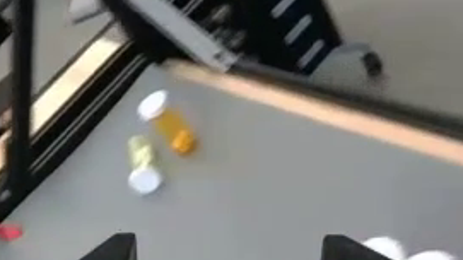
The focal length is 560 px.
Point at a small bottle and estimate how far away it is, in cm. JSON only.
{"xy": [159, 113], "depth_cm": 48.3}
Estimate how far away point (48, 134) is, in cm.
64.7
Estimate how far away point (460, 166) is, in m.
0.358
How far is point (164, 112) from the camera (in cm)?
48.6
